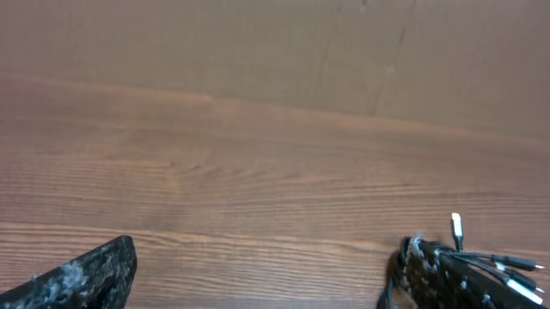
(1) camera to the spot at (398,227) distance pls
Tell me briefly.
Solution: Close to 35.8 centimeters.
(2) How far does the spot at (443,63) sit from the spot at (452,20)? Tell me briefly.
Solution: About 8.8 centimeters apart.
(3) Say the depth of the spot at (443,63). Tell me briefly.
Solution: The spot at (443,63) sits about 60.4 centimeters away.
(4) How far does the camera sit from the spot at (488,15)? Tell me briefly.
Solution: Its depth is about 55.6 centimeters.
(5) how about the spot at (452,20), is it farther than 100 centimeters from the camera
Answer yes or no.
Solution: no
